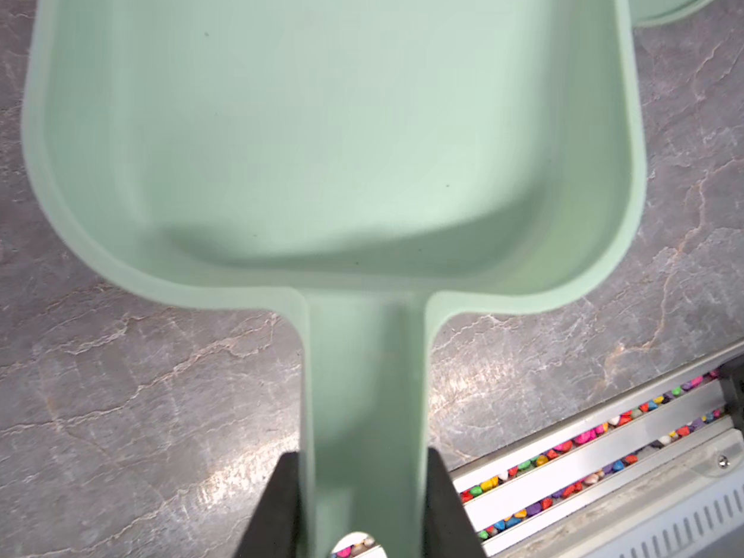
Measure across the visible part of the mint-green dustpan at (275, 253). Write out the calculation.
True size: about 11.7 cm
Endpoints: (76, 253), (624, 253)
Size in the image = 624 - 76 = 548 px
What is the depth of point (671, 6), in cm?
21.5
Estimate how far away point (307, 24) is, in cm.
11.5
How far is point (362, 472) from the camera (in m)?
0.080
